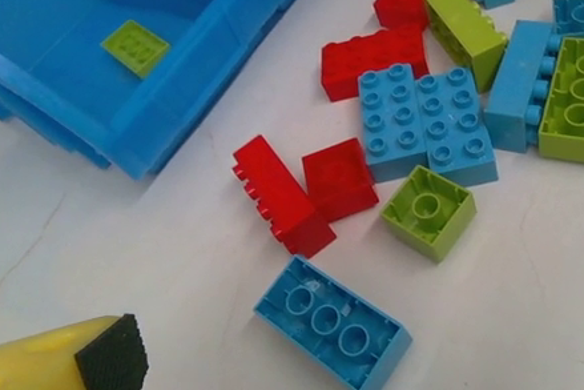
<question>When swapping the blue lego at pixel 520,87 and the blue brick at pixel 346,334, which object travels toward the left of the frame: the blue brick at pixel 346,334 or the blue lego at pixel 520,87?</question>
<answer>The blue lego.</answer>
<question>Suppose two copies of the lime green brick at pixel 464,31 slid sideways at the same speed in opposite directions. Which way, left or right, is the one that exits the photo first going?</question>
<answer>Right.</answer>
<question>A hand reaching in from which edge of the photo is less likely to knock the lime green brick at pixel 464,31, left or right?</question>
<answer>Left.</answer>
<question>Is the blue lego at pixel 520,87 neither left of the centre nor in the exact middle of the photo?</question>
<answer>Yes.</answer>
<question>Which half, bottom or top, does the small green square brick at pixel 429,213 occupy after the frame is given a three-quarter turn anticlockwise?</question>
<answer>Bottom.</answer>
